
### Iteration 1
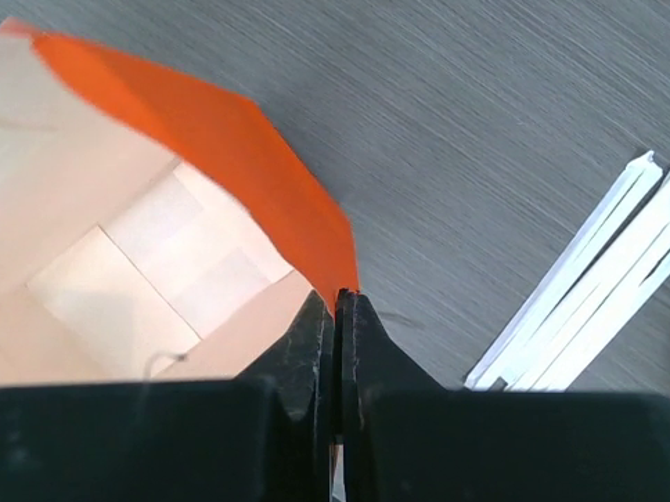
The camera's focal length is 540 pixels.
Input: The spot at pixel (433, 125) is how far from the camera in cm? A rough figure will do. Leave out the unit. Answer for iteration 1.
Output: 42
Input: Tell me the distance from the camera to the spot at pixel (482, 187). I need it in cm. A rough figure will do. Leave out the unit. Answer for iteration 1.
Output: 42

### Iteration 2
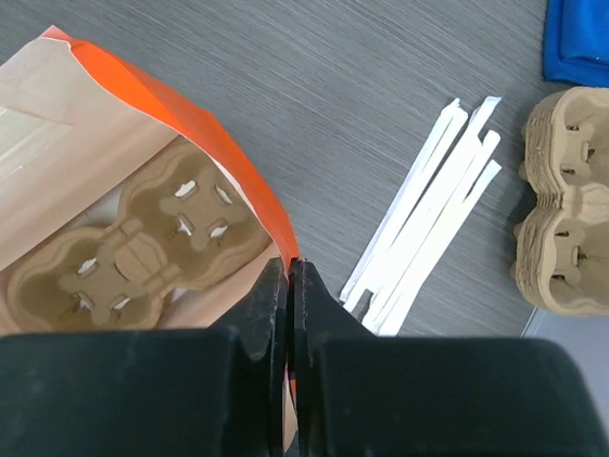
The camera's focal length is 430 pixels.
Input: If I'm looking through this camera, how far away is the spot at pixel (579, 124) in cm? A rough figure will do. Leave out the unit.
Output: 42

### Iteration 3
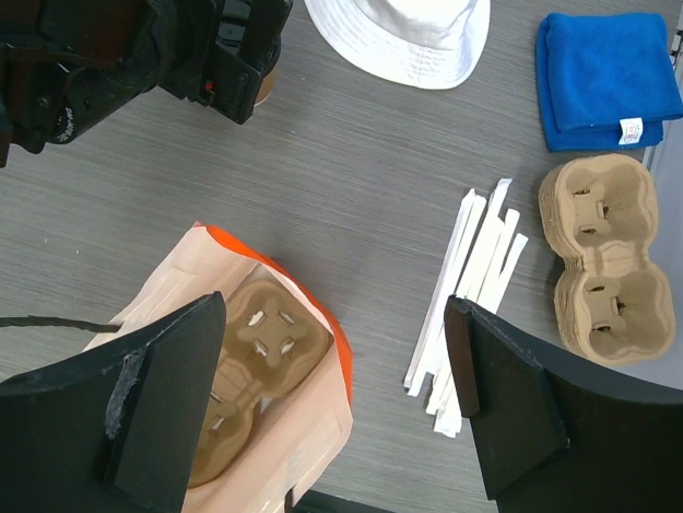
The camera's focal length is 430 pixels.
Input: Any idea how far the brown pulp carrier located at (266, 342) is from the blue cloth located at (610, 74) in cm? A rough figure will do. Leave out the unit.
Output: 50
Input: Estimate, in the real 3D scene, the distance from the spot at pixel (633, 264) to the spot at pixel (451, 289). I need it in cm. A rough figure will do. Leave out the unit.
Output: 18
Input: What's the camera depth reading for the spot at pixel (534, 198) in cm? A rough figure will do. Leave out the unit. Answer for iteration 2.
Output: 47
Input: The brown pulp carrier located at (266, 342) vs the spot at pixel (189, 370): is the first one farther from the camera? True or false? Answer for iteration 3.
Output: true
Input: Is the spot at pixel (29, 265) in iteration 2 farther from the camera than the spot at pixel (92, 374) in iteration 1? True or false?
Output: false
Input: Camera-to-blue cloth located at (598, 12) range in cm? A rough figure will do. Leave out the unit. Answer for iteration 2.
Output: 43
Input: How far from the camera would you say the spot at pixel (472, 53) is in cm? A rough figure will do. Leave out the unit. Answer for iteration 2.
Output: 44
